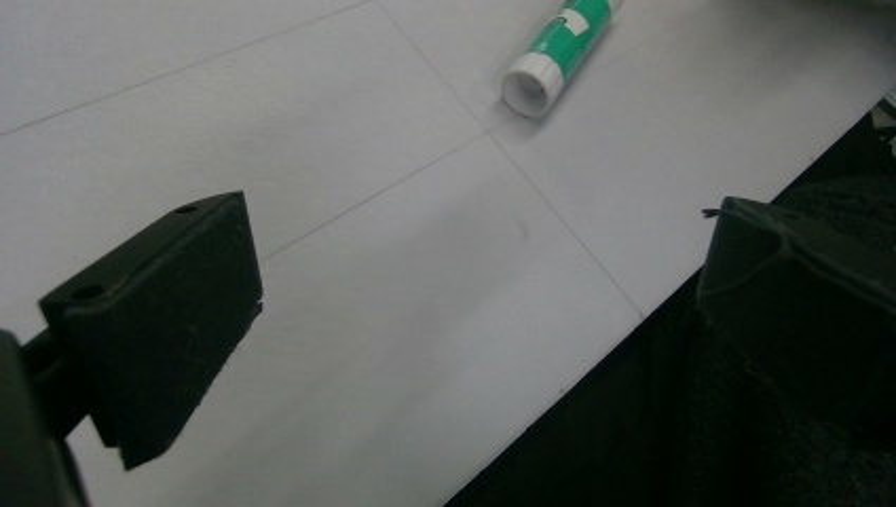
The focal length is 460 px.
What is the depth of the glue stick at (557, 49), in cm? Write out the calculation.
Physical size ≈ 2.4 cm
Endpoints: (539, 36), (581, 66)
Size in pixels = √((581 − 539)² + (66 − 36)²) = 52 px
Depth = focal length × physical size ÷ size in pixels = 460 × 2.4 ÷ 52 = 21.2 cm
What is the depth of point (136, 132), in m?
0.177
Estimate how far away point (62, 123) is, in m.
0.172
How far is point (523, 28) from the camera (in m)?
0.240
